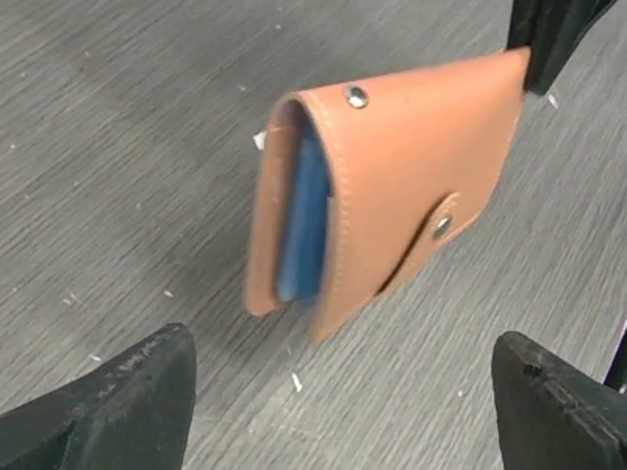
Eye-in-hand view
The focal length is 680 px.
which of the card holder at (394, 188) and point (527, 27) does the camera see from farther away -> point (527, 27)
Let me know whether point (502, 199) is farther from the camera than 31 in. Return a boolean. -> false
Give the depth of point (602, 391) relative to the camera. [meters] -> around 0.100 m
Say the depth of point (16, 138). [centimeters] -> around 25.6 cm
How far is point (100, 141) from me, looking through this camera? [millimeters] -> around 268 mm
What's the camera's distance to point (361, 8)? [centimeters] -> around 35.6 cm
